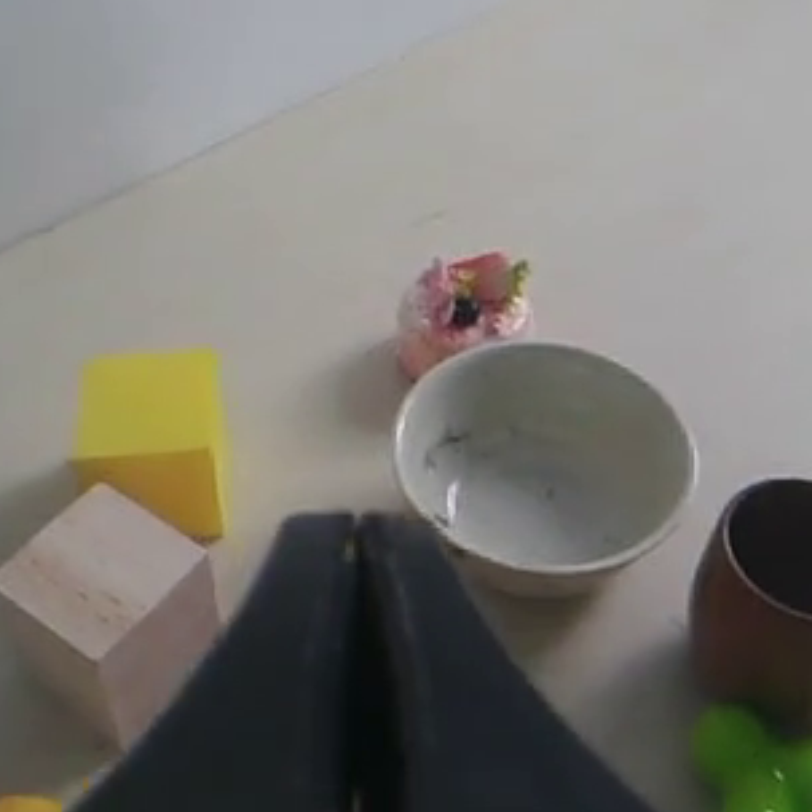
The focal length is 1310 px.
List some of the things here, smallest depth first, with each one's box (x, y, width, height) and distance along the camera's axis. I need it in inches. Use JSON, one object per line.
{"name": "yellow block", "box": [72, 348, 156, 193], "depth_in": 22.3}
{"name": "white bowl", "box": [394, 340, 303, 258], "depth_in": 23.9}
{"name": "pink floral object", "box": [397, 252, 136, 129], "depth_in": 25.4}

